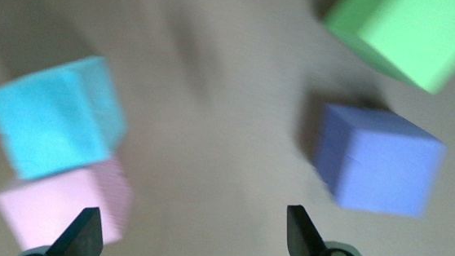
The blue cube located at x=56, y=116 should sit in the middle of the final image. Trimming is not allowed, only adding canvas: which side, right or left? left
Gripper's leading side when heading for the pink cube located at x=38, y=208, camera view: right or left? left
